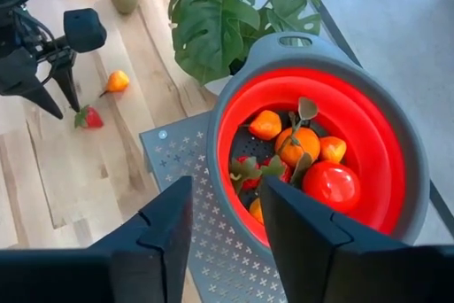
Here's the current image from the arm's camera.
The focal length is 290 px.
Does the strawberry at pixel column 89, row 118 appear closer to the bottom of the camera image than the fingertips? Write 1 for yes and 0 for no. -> 0
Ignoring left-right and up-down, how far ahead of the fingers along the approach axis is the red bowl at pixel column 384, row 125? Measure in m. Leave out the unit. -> 0.175
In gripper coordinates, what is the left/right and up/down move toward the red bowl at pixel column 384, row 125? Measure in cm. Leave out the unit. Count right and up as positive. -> [16.6, -2.8]
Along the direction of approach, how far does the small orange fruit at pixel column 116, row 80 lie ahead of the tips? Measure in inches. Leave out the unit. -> 13.8
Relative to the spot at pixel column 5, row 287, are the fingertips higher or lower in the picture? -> higher
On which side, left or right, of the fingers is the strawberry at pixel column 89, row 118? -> left
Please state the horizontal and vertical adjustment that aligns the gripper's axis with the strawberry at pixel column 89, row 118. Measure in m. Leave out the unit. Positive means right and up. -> [-0.184, -0.062]
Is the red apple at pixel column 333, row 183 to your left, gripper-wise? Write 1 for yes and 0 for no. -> 0
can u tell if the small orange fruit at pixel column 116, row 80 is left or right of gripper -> left
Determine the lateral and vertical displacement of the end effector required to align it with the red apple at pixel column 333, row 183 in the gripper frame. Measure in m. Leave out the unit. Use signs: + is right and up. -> [0.111, -0.078]
